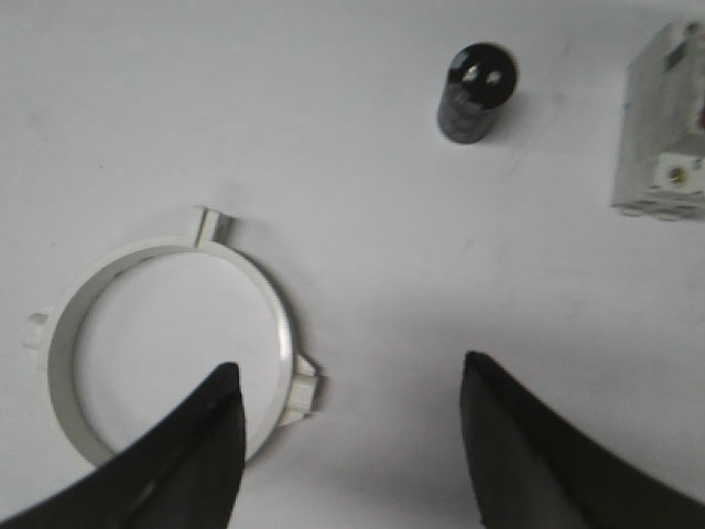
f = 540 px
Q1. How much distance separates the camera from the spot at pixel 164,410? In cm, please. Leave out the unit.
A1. 26.8

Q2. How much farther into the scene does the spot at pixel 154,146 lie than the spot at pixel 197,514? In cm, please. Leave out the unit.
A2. 20.6

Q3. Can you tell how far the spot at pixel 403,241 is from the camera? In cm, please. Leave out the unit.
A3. 27.6

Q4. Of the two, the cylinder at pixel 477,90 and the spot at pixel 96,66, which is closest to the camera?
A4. cylinder at pixel 477,90

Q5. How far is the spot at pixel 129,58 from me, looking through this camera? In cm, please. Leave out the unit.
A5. 29.4

